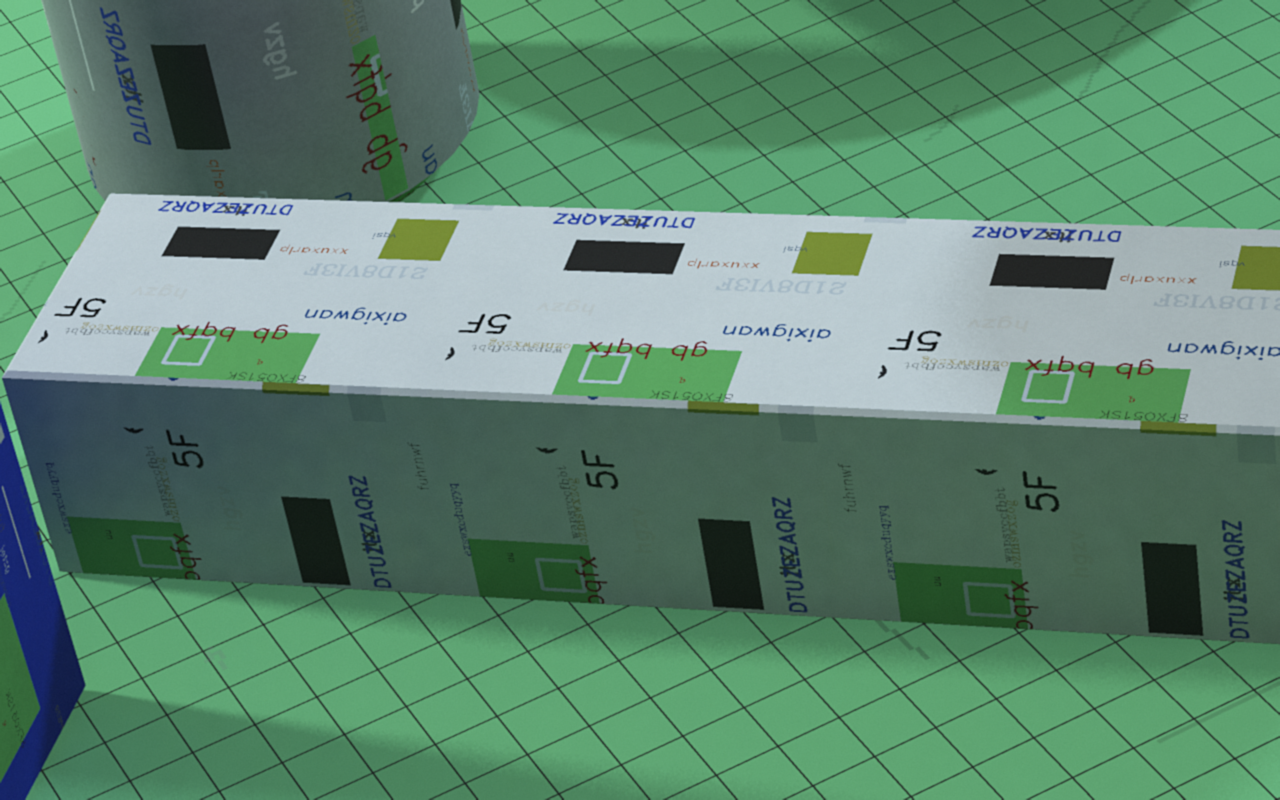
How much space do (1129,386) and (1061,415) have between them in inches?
0.42

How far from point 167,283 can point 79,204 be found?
9.5cm

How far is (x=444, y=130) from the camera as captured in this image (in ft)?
2.210

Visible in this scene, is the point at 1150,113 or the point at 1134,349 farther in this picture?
the point at 1150,113

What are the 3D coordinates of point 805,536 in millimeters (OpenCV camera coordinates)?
(23, 19, 571)

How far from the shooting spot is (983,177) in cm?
66.1

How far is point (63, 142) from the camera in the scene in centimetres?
70.9

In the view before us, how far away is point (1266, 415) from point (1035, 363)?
0.034 m

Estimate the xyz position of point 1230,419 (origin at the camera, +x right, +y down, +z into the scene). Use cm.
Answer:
(7.8, 0.3, 54.2)

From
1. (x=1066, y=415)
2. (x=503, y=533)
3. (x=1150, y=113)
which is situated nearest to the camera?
(x=1066, y=415)

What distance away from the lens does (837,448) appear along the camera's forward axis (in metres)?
0.559

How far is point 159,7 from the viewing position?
2.100ft

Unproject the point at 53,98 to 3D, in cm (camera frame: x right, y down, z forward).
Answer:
(-10.4, -5.3, 72.0)

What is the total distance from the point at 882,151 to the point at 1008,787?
0.506 feet

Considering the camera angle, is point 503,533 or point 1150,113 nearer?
point 503,533

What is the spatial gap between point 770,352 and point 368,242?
0.070 m

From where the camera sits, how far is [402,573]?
0.595 meters

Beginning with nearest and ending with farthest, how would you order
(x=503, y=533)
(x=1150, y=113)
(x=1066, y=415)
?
(x=1066, y=415) < (x=503, y=533) < (x=1150, y=113)

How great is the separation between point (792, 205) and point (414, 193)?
65mm

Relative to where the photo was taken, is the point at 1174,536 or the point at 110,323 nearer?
the point at 1174,536

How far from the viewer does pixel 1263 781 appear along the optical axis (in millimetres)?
542

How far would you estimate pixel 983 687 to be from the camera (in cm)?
56.4

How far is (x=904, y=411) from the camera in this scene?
0.553 meters
